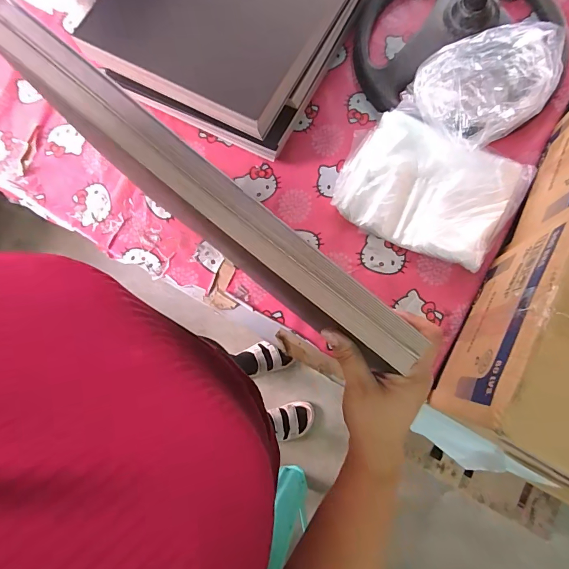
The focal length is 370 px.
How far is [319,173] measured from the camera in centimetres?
69.9

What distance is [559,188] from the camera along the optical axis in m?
0.503

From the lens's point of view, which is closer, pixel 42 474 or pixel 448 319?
pixel 42 474

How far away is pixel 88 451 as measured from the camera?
0.187 metres

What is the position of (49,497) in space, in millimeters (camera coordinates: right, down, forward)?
(-99, 91, 170)

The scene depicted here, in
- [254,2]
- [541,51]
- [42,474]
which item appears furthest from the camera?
[254,2]

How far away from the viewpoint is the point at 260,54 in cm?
106.7

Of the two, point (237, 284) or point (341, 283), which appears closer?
point (341, 283)

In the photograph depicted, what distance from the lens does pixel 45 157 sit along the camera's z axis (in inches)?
30.63

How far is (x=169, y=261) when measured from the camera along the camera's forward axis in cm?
70.1

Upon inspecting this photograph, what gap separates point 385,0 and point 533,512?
1.418m

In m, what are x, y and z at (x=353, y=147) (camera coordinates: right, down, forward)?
(0.137, -0.262, 0.692)

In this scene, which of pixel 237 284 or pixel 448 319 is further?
pixel 237 284

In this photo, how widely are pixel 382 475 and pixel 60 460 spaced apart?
223mm

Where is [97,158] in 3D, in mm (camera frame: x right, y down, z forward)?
(-360, -248, 764)

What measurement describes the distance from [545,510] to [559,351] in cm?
103.6

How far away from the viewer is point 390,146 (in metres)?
0.656

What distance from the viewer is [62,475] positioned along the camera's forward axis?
0.578ft

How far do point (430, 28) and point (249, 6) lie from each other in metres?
0.566

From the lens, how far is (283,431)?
1.240 meters

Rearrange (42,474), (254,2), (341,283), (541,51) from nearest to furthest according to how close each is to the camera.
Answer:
(42,474) → (341,283) → (541,51) → (254,2)

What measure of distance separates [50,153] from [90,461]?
773 mm

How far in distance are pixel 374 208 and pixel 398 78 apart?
25.5 cm
